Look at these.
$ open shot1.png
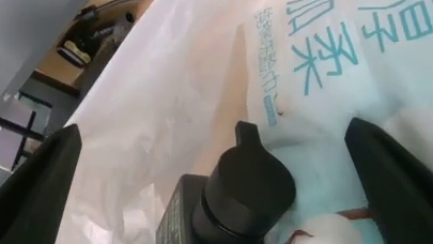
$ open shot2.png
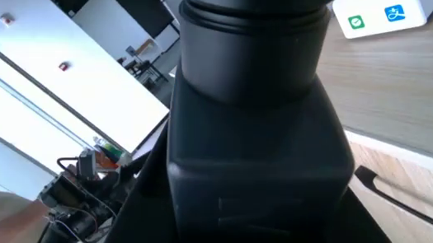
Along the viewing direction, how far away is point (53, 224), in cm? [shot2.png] 49.4cm
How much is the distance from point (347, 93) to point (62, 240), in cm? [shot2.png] 54.4cm
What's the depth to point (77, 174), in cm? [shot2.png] 49.8cm
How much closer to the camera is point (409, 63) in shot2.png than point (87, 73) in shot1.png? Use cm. 35.1cm
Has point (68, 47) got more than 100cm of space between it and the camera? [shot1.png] no
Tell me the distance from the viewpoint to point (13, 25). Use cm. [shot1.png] 45.0cm
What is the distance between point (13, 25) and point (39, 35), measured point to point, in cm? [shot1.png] 3.7cm
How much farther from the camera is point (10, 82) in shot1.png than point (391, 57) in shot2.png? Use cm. 20.0cm
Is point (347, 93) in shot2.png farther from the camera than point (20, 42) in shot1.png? no
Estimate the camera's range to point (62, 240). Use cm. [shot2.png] 49.2cm
